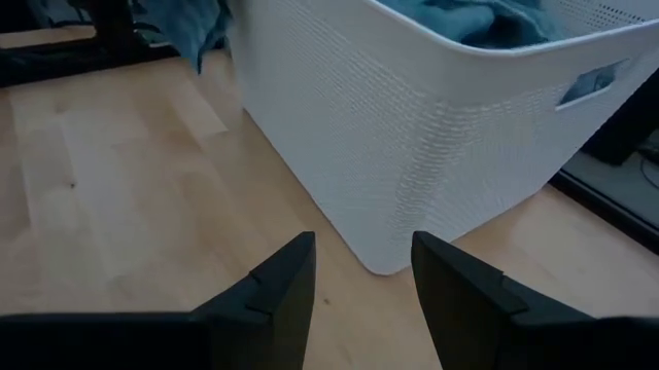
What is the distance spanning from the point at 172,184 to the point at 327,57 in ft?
0.796

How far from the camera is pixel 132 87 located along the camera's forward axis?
1.670 ft

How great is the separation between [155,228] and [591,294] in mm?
432

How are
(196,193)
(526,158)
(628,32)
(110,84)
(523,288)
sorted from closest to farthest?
(523,288) → (628,32) → (526,158) → (196,193) → (110,84)

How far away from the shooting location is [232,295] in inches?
2.53

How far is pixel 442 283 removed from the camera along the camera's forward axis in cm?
8.1

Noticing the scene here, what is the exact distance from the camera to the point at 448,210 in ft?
0.821

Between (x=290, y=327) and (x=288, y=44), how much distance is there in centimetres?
25.8

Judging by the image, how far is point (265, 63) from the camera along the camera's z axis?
0.340 m

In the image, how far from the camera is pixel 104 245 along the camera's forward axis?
1.027 ft

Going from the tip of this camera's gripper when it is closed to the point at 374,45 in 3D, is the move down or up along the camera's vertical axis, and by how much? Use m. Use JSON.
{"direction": "up", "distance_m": 0.099}

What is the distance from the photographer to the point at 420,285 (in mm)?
95

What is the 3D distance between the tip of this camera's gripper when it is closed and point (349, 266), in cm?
22.3

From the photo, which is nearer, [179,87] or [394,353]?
[394,353]

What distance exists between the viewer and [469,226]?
0.324 m

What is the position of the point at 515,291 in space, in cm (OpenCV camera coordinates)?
(3.6, 2.1, 6.6)

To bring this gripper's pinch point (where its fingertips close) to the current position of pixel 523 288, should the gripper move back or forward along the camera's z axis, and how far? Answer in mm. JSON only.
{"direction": "back", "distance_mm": 43}

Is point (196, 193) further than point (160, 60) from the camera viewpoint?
No

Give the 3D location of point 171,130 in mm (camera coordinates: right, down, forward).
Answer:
(-214, -75, 444)

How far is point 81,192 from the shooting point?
356 millimetres

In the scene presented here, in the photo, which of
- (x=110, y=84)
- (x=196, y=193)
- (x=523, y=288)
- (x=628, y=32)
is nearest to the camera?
(x=523, y=288)

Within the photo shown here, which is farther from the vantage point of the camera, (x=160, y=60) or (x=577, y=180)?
(x=160, y=60)

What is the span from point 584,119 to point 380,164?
0.626ft

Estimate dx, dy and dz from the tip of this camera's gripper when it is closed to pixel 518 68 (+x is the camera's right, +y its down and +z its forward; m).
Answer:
(0.077, -0.074, 0.045)

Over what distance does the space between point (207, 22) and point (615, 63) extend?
34.9cm

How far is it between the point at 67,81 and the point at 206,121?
24.8cm

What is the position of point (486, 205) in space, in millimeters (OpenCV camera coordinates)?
(141, 17, 302)
